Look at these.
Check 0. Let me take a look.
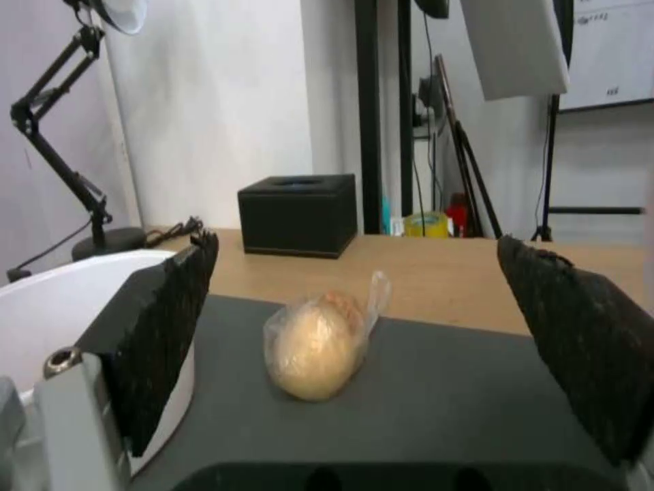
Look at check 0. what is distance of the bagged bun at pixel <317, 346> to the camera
Estimated at 306 mm.
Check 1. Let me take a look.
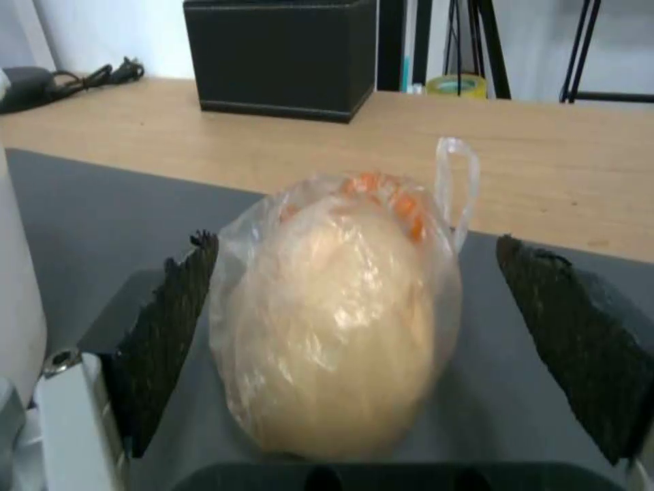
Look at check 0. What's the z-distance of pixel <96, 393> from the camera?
Roughly 65 mm.
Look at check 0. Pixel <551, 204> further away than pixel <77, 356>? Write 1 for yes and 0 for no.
1
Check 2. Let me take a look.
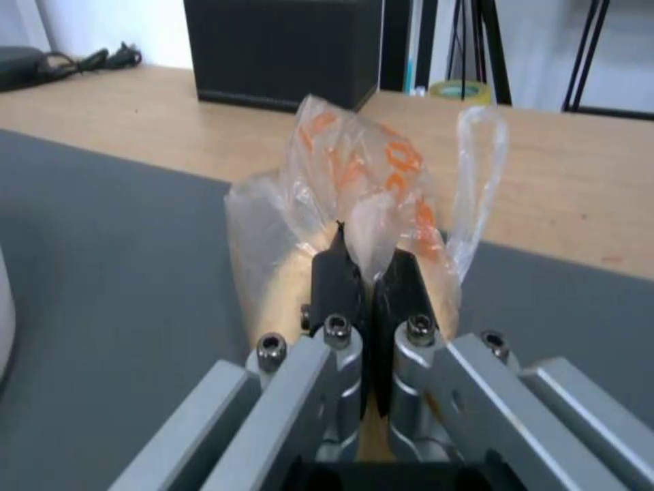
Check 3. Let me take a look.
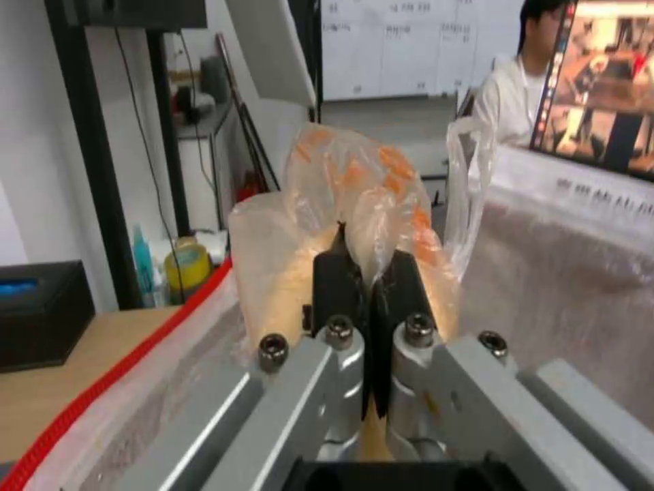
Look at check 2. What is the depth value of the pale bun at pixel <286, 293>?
129 mm from the camera.
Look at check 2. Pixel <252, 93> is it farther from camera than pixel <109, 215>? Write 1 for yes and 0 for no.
1
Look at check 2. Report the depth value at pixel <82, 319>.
Depth: 155 mm.
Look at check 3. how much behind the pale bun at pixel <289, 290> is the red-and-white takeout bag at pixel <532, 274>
The red-and-white takeout bag at pixel <532, 274> sits 134 mm further back.
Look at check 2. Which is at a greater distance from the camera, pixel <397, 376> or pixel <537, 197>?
pixel <537, 197>
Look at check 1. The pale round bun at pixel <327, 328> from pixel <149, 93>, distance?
Roughly 529 mm in a straight line.
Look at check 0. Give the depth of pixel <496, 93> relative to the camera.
That's 1659 mm.
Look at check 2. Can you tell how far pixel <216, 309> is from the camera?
Around 158 mm.
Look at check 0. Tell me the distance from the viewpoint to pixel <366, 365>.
Looks like 342 mm.
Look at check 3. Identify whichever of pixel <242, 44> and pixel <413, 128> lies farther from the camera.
The farther one is pixel <413, 128>.
